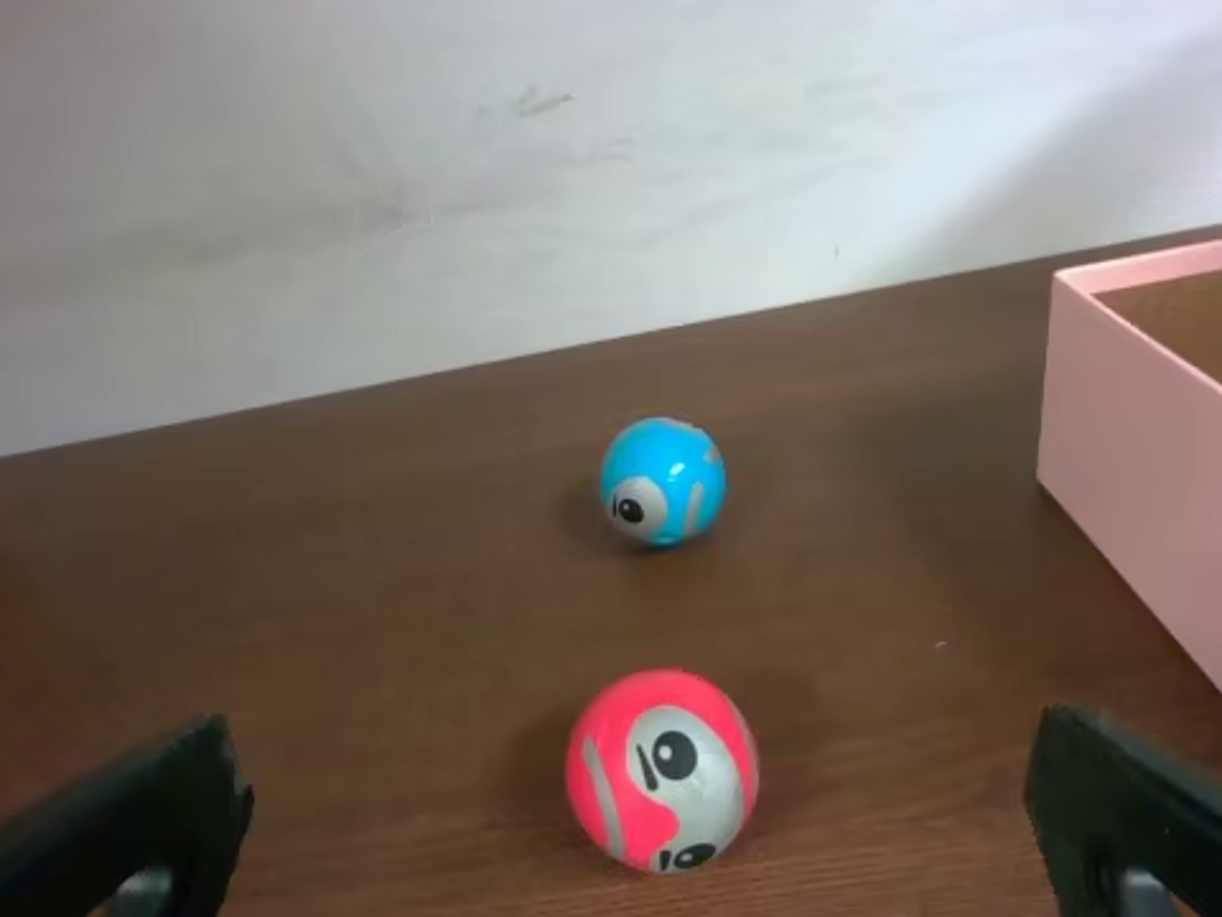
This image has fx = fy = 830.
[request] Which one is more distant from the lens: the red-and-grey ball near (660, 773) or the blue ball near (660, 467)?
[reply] I'd go with the blue ball.
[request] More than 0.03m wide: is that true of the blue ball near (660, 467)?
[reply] Yes.
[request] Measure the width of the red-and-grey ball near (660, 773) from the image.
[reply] I'd estimate 5.5cm.
